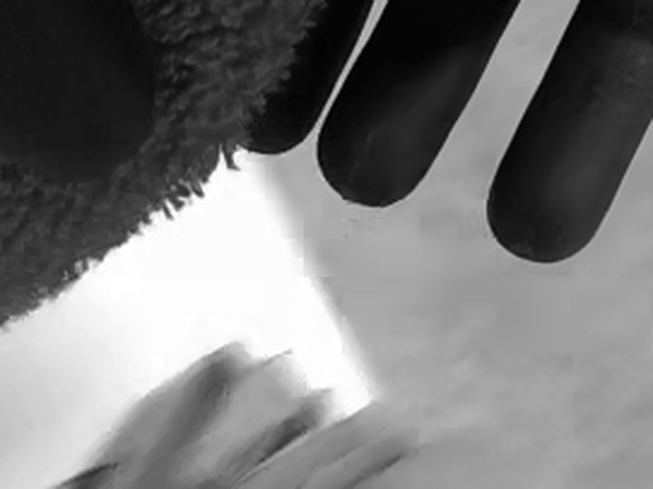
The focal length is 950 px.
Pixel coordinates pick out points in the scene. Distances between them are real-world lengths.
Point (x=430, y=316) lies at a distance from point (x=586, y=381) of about 4.6in.
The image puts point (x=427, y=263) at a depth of 27.6in.
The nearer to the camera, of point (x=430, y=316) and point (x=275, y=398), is point (x=275, y=398).
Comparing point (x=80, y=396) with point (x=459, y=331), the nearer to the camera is point (x=80, y=396).
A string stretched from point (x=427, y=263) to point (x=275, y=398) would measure 12.6in.
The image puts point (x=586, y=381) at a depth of 26.7in.
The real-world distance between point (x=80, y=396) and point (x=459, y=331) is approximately 14.3in.
